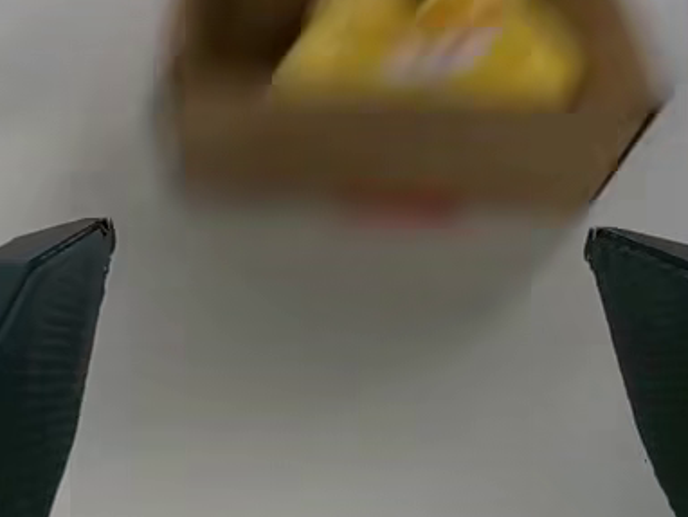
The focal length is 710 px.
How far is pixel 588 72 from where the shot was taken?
0.776 ft

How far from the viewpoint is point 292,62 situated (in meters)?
0.234

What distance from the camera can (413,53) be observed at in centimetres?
23.4

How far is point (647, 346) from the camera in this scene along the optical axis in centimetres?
9.0

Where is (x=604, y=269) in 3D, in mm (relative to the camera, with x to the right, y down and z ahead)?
(37, 1, 104)

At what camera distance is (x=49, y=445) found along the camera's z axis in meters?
0.077

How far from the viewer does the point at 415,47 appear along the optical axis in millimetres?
235

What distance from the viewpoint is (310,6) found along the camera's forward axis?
0.869 feet

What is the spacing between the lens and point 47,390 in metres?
0.075

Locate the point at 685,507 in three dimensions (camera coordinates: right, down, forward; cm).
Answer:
(3.7, 2.7, 8.2)

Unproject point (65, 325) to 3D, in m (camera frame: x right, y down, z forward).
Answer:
(-0.032, 0.008, 0.080)

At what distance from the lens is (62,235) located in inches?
3.42
